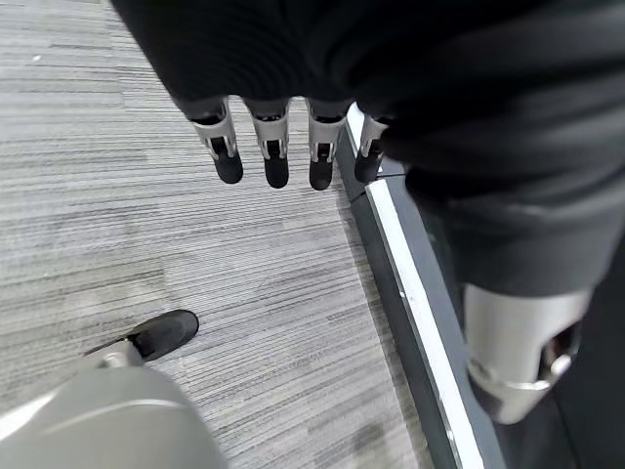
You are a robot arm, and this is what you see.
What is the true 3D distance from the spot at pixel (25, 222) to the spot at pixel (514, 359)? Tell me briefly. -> ~0.680 m
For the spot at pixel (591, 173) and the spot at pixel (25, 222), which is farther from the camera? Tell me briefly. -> The spot at pixel (25, 222) is the farther one.
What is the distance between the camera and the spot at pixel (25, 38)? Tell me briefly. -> 0.562 m.
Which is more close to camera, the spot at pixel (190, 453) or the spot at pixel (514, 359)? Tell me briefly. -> The spot at pixel (514, 359) is nearer.
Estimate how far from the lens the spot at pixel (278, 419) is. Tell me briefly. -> The camera is 0.589 m from the spot at pixel (278, 419).
